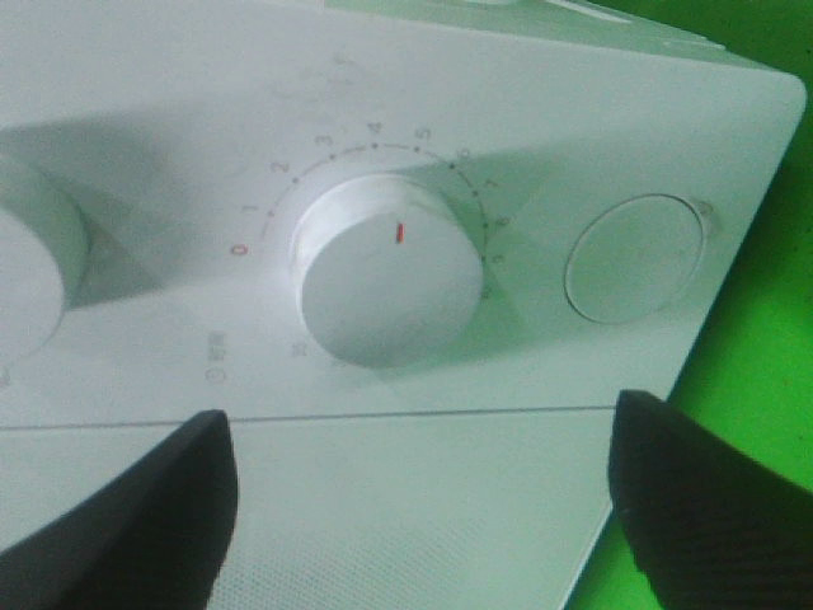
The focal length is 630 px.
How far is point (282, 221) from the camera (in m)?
0.125
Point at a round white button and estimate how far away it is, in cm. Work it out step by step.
Pixel: (634, 258)
Edge pixels: (583, 315), (685, 202)
Size in pixels = √((685 - 583)² + (315 - 202)²) = 152 px
Physical size ≈ 3.4 cm
Distance = focal length · physical size / size in pixels = 630 · 3.4 / 152 = 14.1 cm
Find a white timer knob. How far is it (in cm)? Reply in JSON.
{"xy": [388, 270], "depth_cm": 11.9}
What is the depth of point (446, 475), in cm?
17.5
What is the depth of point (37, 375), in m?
0.133
